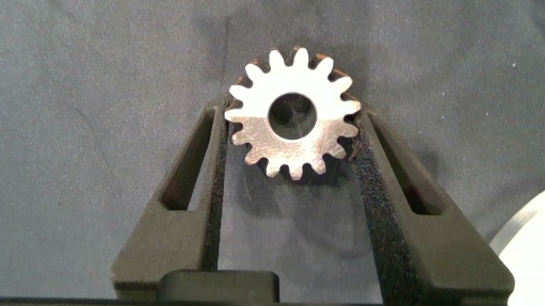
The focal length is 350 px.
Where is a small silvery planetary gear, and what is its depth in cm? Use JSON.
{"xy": [293, 87], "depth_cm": 11.3}
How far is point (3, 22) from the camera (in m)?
0.130
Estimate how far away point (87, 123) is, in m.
0.137
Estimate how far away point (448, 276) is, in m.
0.065
